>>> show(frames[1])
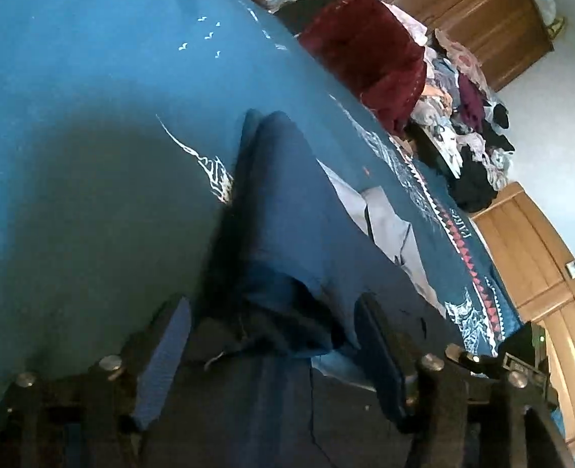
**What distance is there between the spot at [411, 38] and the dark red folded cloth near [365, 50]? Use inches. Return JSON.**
{"answer_in": 9.9}

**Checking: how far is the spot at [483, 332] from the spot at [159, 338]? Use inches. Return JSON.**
{"answer_in": 29.7}

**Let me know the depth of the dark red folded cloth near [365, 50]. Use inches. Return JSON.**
{"answer_in": 47.9}

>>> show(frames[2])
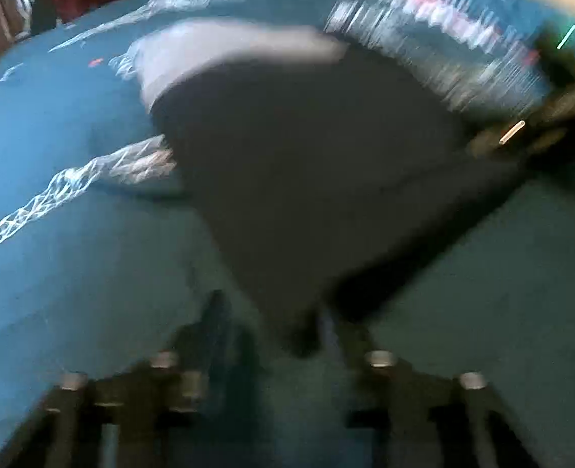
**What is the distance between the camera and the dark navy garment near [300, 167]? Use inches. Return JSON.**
{"answer_in": 7.2}

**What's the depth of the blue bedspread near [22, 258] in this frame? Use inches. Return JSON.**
{"answer_in": 6.5}

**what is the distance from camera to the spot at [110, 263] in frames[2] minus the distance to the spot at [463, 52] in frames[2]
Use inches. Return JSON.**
{"answer_in": -7.6}

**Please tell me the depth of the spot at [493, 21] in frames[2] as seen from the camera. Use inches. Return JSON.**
{"answer_in": 16.8}

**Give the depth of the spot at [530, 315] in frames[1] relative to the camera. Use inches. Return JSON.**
{"answer_in": 41.2}

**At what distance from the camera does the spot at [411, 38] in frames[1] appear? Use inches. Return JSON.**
{"answer_in": 46.7}

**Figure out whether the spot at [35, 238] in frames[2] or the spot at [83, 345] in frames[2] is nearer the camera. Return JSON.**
{"answer": "spot at [83, 345] in frames[2]"}

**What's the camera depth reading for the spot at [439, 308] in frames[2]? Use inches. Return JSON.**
{"answer_in": 6.1}

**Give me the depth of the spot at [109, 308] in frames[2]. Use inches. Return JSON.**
{"answer_in": 6.0}

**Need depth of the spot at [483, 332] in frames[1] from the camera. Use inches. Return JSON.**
{"answer_in": 23.9}

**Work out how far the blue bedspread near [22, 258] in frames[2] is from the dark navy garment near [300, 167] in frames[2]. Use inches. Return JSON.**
{"answer_in": 8.2}

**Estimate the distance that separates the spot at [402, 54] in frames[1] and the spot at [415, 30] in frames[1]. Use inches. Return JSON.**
{"answer_in": 16.3}

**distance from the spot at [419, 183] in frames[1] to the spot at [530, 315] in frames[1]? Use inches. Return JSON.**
{"answer_in": 32.3}

